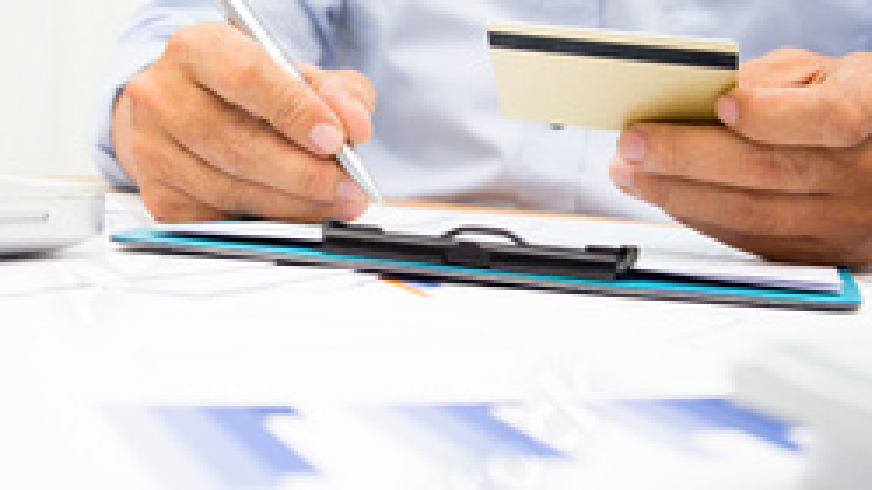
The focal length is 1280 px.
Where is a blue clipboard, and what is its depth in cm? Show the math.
Pixel: (488, 264)
Edges: (110, 236), (859, 299)
Size in pixels = sqrt((859 - 110)**2 + (299 - 236)**2) = 752 px
Physical size ~ 23.2 cm
Distance = focal length * physical size / size in pixels = 1280 * 23.2 / 752 = 39.5 cm
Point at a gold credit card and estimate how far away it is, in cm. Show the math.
Pixel: (607, 75)
Edges: (495, 71), (733, 82)
Size in pixels = sqrt((733 - 495)**2 + (82 - 71)**2) = 238 px
Physical size ~ 7.7 cm
Distance = focal length * physical size / size in pixels = 1280 * 7.7 / 238 = 41.4 cm
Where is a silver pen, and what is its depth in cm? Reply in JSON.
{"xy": [267, 47], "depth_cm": 48.4}
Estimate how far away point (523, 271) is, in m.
0.39
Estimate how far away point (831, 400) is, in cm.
20.9
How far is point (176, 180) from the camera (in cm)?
53.2
